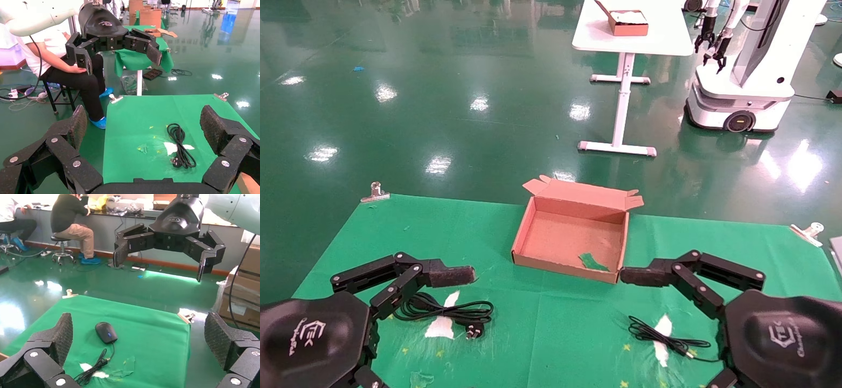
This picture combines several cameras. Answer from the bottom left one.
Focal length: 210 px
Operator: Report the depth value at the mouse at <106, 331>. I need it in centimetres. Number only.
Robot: 70.6
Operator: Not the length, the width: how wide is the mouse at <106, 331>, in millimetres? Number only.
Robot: 57
